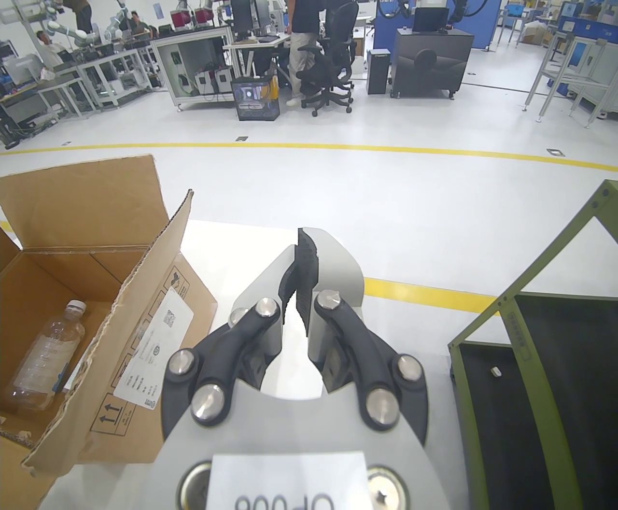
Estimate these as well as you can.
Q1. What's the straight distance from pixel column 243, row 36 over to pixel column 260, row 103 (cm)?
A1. 65.9

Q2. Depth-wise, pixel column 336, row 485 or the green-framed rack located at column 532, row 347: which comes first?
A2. pixel column 336, row 485

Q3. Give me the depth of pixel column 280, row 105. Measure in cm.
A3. 312.0

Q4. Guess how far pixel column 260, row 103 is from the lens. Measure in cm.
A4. 274.0

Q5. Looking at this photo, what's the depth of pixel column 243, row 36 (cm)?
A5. 223.3

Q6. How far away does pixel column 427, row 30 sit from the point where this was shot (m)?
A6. 2.519

